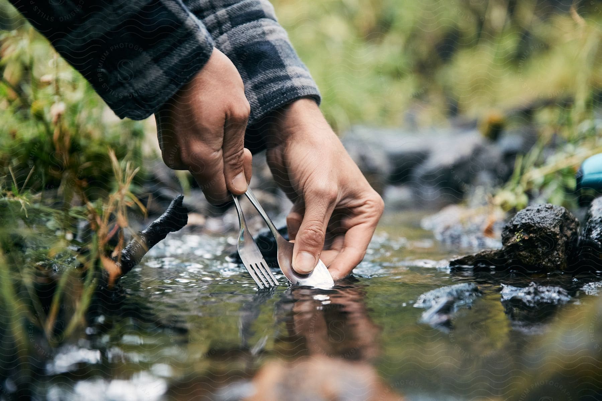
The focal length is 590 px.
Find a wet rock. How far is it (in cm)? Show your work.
Location: (532, 242)
Endpoints: (452, 266), (577, 227)
Span in the image = √((577 − 452)² + (266 − 227)²) = 131 px
Actual span ≈ 14.5 cm
Distance from the camera = focal length × actual span ÷ span in the image = 590 × 14.5 ÷ 131 = 65.3 cm
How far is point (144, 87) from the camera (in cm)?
54.5
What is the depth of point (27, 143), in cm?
82.0
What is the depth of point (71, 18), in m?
0.508
